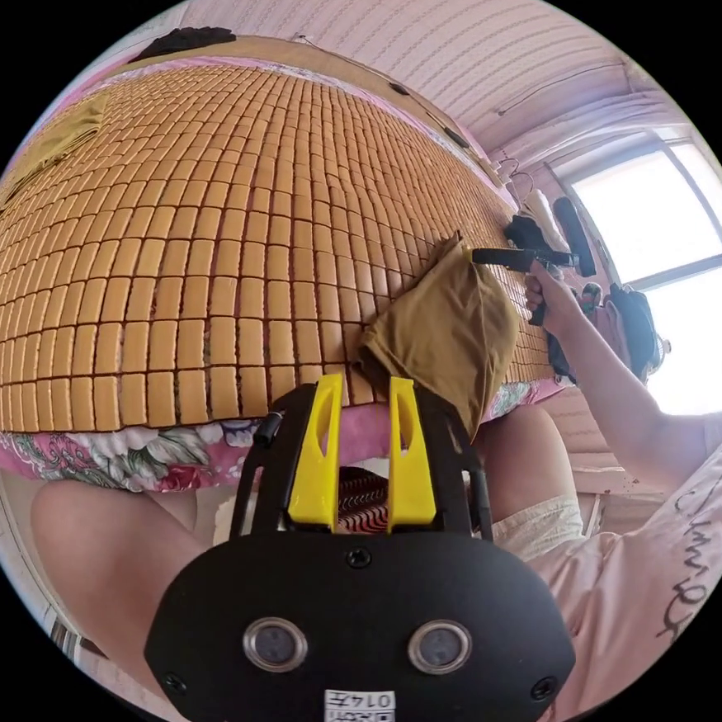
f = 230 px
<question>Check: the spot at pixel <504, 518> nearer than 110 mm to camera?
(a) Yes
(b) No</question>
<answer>b</answer>
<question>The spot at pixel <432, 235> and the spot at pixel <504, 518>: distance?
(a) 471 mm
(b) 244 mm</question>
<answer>a</answer>
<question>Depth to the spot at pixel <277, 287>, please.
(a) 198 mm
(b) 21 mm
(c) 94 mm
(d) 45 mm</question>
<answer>a</answer>
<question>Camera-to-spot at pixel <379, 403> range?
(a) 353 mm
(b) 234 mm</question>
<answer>b</answer>
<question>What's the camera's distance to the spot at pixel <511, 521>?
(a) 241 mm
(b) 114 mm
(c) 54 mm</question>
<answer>a</answer>
